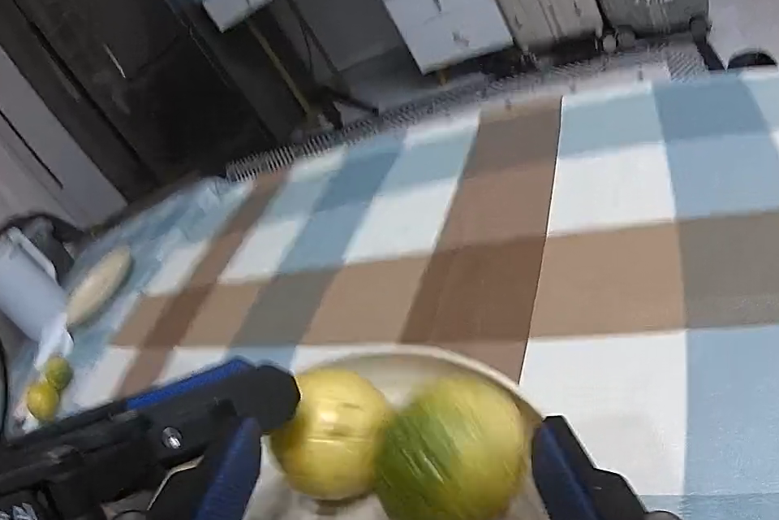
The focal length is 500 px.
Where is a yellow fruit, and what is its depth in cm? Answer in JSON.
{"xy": [335, 433], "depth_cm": 16.2}
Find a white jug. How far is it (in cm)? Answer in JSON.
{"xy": [19, 290], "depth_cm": 87.2}
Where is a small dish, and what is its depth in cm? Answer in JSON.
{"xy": [96, 281], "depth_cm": 85.0}
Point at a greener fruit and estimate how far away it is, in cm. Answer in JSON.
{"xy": [446, 461], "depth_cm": 13.9}
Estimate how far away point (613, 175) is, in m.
0.246
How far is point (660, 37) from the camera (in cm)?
123.7
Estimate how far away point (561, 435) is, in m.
0.104
